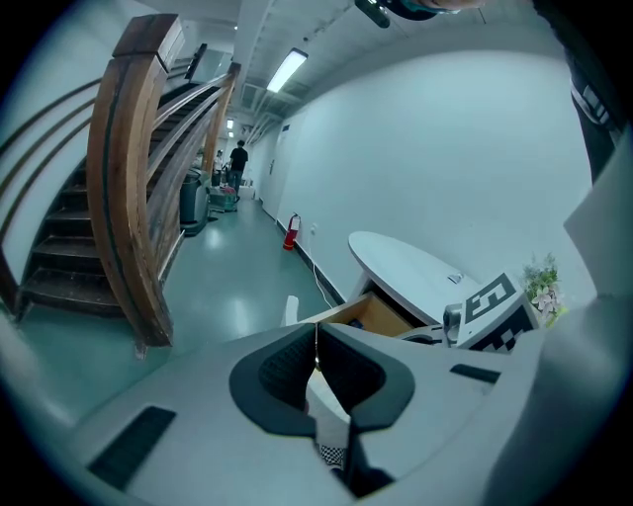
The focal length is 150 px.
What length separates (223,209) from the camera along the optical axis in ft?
8.369

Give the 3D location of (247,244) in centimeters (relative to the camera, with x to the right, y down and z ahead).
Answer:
(-88.6, -9.7, 182.1)

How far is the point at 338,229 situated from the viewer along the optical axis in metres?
1.356

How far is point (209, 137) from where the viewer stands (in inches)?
63.23

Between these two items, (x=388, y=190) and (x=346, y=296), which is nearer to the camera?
(x=388, y=190)

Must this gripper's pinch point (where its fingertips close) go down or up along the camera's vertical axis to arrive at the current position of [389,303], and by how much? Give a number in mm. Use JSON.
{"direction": "down", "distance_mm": 102}

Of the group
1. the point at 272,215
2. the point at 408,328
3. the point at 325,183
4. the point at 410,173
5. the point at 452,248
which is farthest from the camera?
the point at 272,215

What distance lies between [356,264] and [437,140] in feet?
3.330

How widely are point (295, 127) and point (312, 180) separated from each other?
5.164 ft

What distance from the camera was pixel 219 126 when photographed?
160.4cm

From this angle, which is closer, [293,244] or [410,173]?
[410,173]

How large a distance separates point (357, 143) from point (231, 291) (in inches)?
65.18

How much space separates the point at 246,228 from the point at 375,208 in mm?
1988

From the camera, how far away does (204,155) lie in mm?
1705

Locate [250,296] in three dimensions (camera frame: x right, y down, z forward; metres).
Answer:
(-0.524, 0.357, 1.105)

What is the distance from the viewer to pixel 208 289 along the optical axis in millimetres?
1008

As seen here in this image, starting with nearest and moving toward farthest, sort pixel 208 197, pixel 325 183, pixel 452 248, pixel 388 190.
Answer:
pixel 452 248 < pixel 388 190 < pixel 325 183 < pixel 208 197

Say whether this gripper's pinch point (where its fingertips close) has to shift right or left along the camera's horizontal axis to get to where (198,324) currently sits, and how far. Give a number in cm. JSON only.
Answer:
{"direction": "left", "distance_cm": 74.8}

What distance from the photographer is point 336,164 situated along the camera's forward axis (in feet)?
4.531

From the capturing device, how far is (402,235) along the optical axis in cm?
84.5

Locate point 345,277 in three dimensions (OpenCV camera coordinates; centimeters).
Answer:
(24.8, 21.7, 126.7)

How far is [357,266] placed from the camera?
1165 mm

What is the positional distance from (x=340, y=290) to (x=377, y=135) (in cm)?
134.2

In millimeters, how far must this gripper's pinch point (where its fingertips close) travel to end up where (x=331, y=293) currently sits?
1344

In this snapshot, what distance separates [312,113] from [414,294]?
280.2 cm

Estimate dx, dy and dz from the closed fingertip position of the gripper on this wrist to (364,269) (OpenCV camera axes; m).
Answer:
(0.087, -0.019, 0.178)
